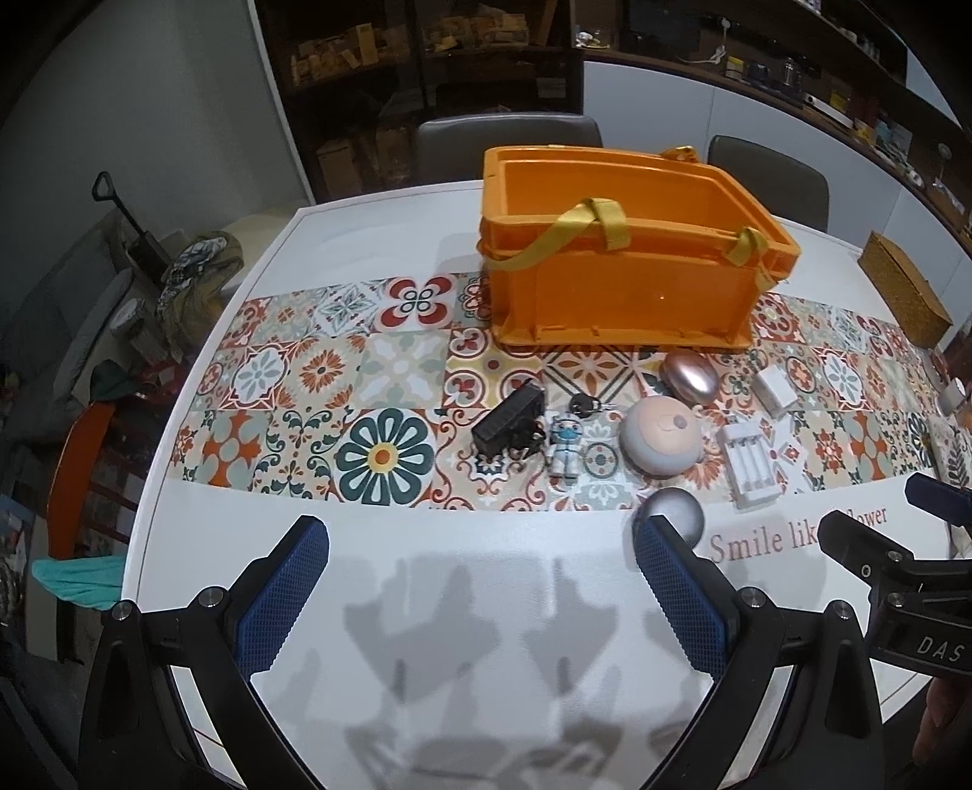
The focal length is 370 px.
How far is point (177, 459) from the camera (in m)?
0.33
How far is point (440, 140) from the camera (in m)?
0.57
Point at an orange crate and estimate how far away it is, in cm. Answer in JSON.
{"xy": [669, 289], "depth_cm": 29.1}
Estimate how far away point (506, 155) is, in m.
0.34
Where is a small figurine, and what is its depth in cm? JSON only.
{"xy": [562, 454], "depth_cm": 28.4}
